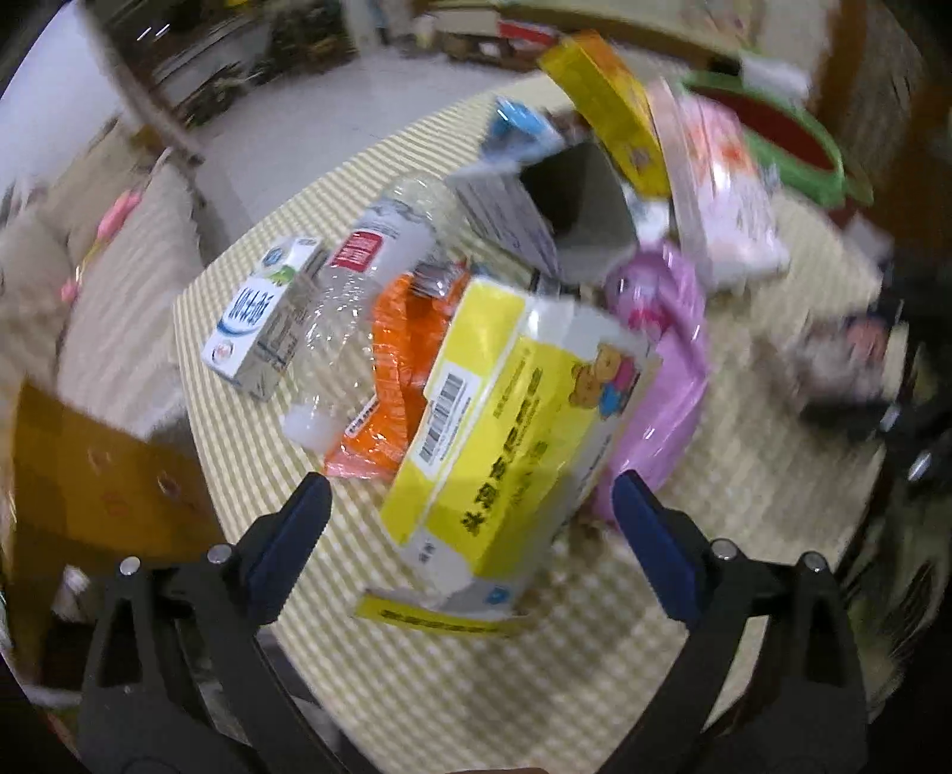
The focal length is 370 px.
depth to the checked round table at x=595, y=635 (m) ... 0.139
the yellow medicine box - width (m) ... 0.071
